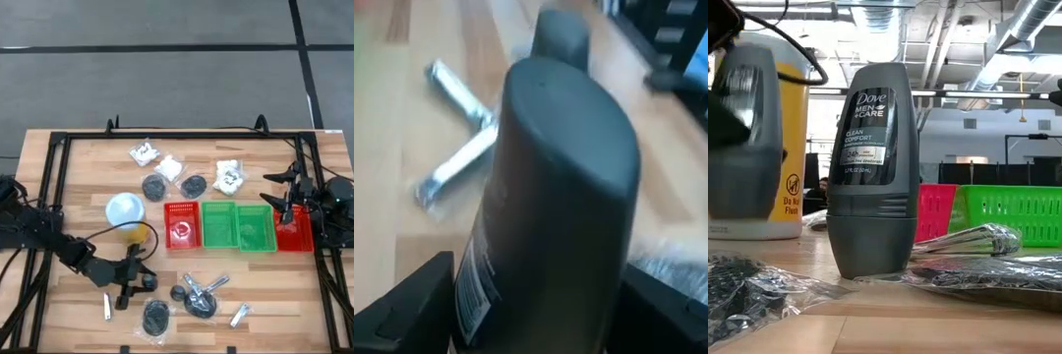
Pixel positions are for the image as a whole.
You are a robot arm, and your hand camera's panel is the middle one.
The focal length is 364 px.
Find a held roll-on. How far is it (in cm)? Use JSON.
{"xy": [555, 168], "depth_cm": 6.0}
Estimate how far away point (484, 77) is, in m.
0.310
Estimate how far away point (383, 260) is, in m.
0.181
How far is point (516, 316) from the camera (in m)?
0.072
